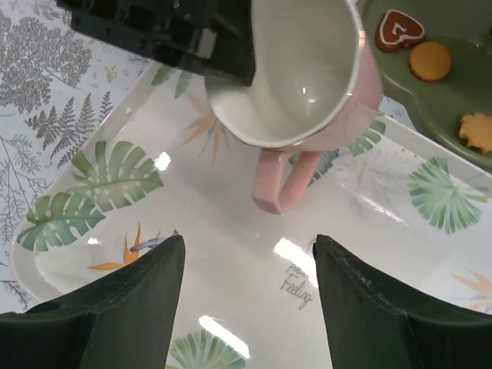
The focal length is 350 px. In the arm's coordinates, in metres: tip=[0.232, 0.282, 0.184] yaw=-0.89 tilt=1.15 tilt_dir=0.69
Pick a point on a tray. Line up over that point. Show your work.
Tray: at (235, 284)
Where the gripper would land: (256, 271)
Error right in the picture ≈ -0.018 m
Error up in the picture ≈ -0.011 m
Picture right, in the arm's axes = (cos(yaw), sin(yaw)) = (cos(-0.89), sin(-0.89)) = (0.629, -0.777)
Picture up, in the arm's axes = (-sin(yaw), cos(yaw)) = (0.777, 0.629)
Move = error right * picture right + error up * picture up = -0.018 * (0.629, -0.777) + (-0.011) * (0.777, 0.629) = (-0.020, 0.007) m
Goal = tip + move = (0.232, 0.282) + (-0.020, 0.007) = (0.212, 0.289) m
Length of the move = sqrt((-0.020)^2 + 0.007^2) = 0.021 m
Already lined up (within 0.02 m)? 0.021 >= 0.02, so no
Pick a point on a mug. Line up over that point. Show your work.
Mug: at (296, 61)
Where the gripper would land: (256, 271)
Error right in the picture ≈ 0.027 m
Error up in the picture ≈ 0.112 m
Picture right, in the arm's axes = (cos(yaw), sin(yaw)) = (cos(-0.89), sin(-0.89)) = (0.629, -0.777)
Picture up, in the arm's axes = (-sin(yaw), cos(yaw)) = (0.777, 0.629)
Move = error right * picture right + error up * picture up = 0.027 * (0.629, -0.777) + 0.112 * (0.777, 0.629) = (0.104, 0.049) m
Goal = tip + move = (0.232, 0.282) + (0.104, 0.049) = (0.336, 0.331) m
Length of the move = sqrt(0.104^2 + 0.049^2) = 0.115 m
Already lined up (within 0.02 m)? 0.115 >= 0.02, so no
